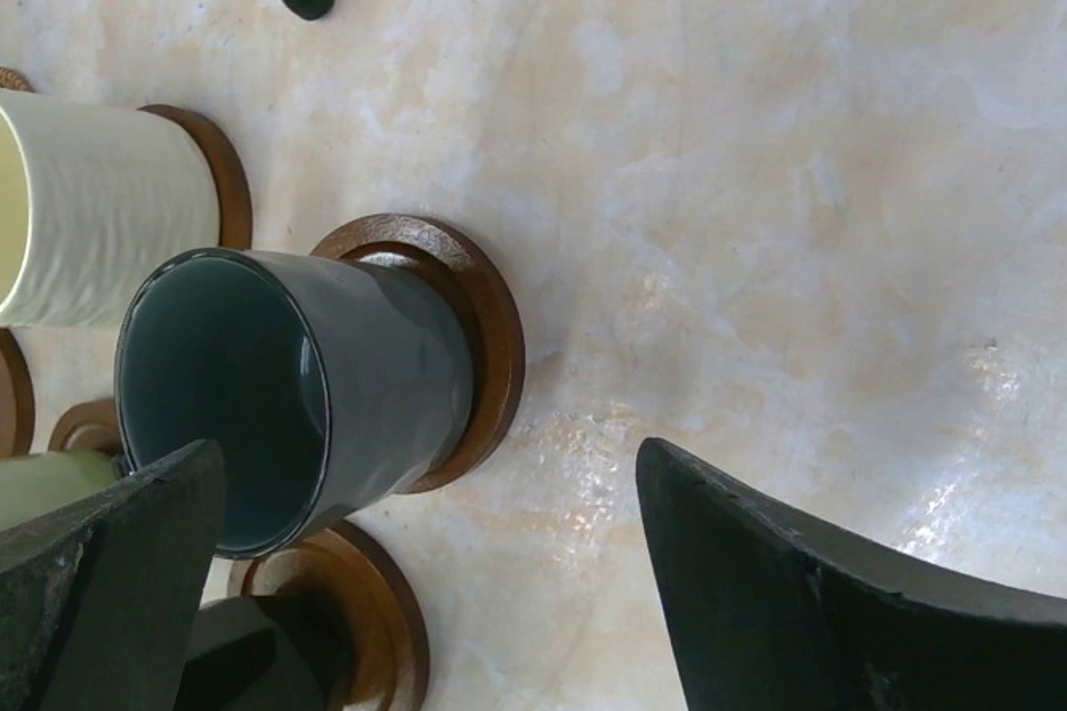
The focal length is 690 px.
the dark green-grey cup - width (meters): 0.081
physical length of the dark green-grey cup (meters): 0.115
